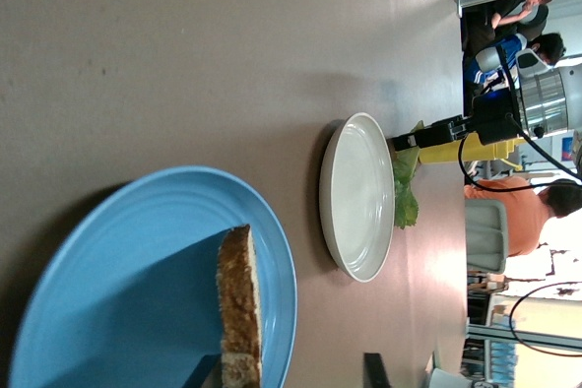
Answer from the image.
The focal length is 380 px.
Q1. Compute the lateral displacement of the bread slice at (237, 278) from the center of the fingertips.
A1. Left 2.4 centimetres

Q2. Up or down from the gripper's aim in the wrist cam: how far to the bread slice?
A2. Up 4.1 centimetres

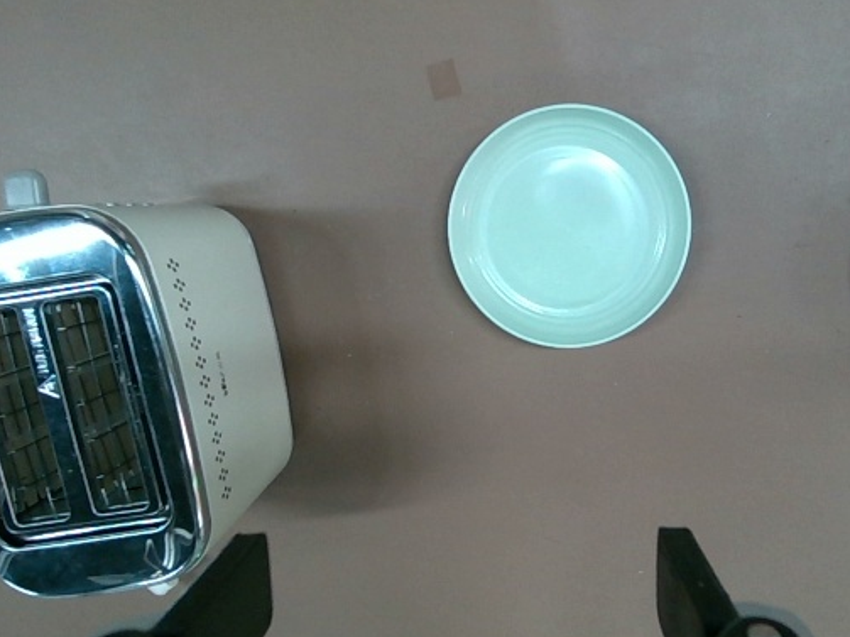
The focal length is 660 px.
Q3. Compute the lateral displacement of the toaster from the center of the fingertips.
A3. Left 22.8 centimetres

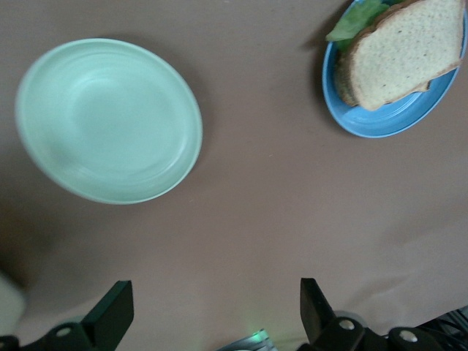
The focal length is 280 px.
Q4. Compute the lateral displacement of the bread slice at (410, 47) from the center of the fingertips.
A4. Right 21.1 centimetres

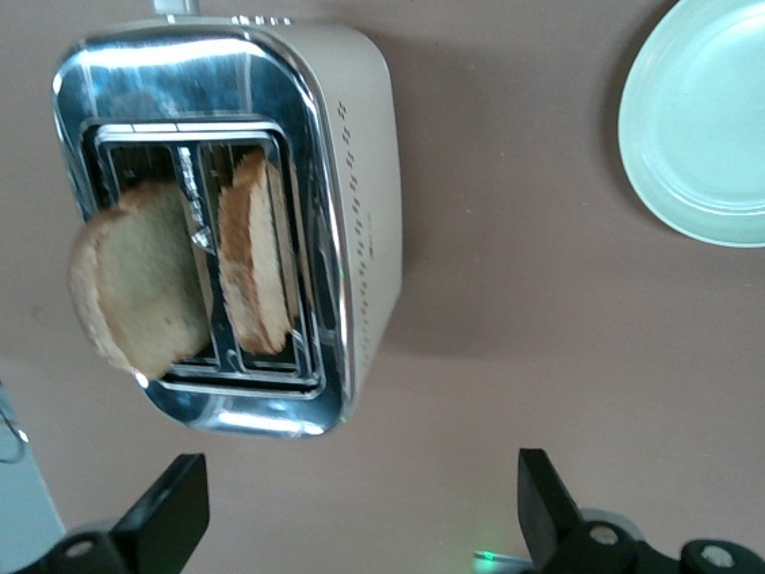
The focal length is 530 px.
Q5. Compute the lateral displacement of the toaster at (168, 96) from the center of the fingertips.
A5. Left 10.3 centimetres

